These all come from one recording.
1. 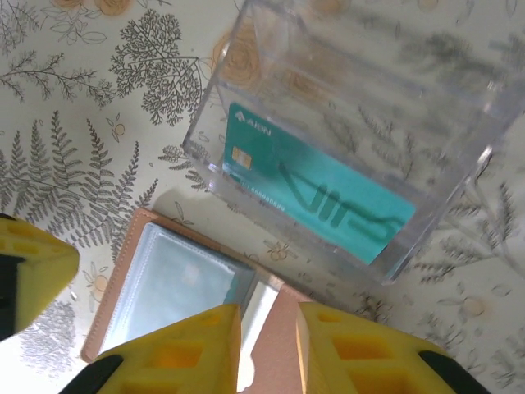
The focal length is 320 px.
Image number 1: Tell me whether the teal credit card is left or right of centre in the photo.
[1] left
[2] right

[2] right

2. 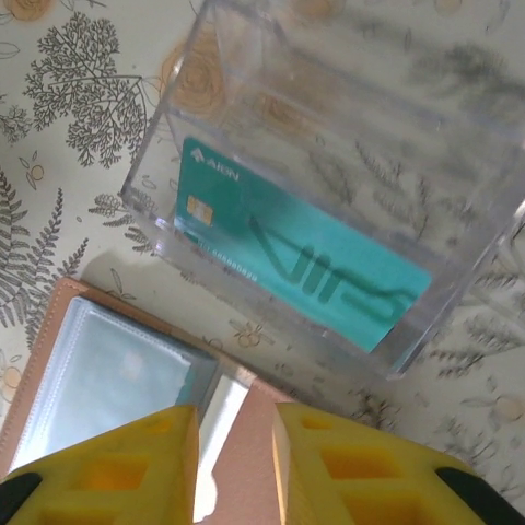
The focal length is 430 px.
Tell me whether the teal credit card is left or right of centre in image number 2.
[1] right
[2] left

[1] right

